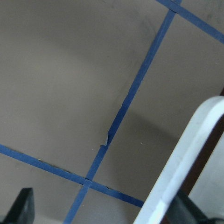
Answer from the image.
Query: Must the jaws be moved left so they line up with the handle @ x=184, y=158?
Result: No.
